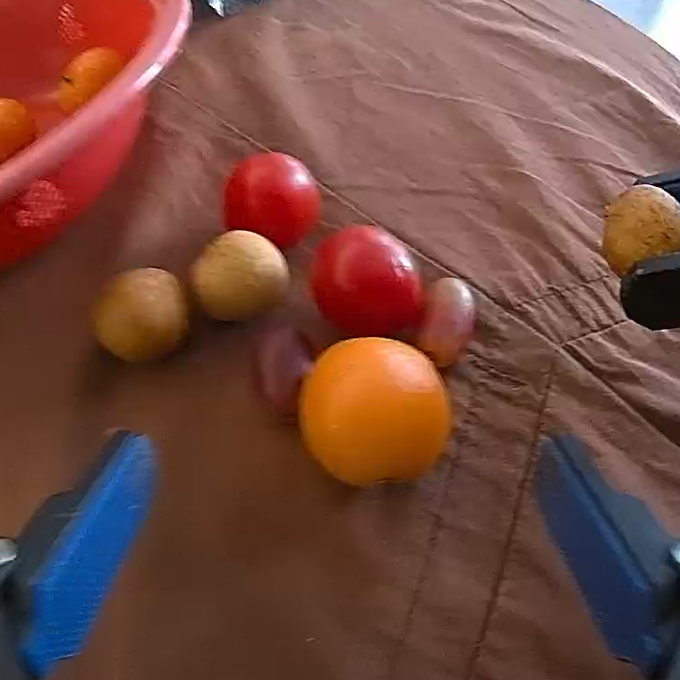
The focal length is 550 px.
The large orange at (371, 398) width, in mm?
34 millimetres
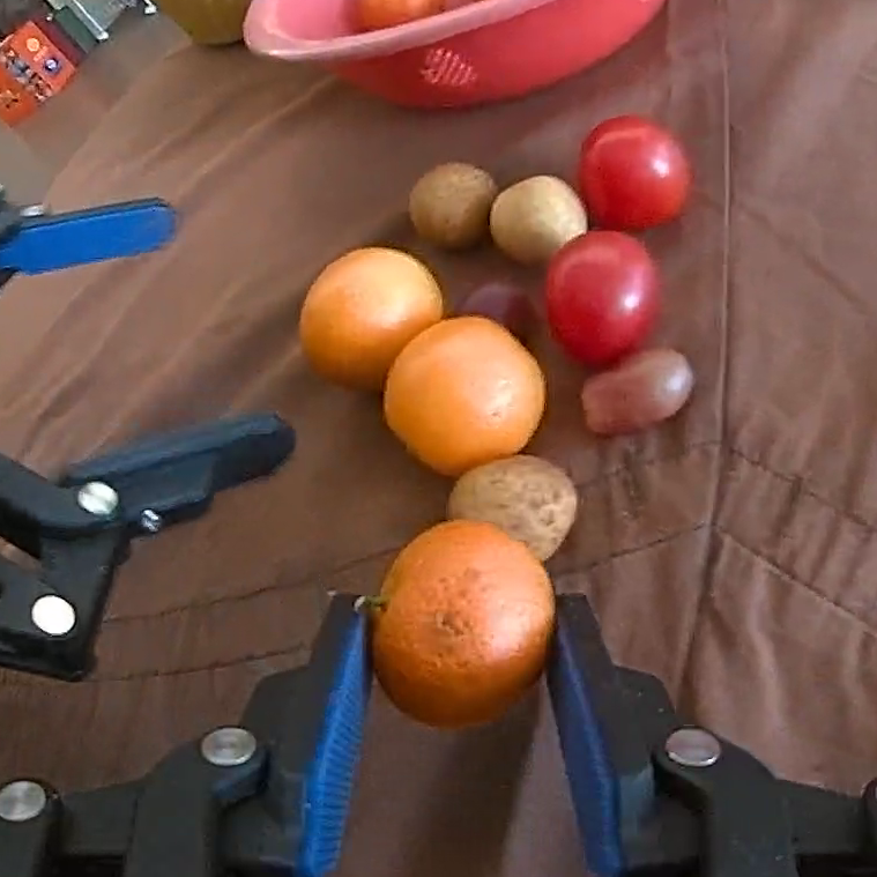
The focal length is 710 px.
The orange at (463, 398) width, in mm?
35 millimetres
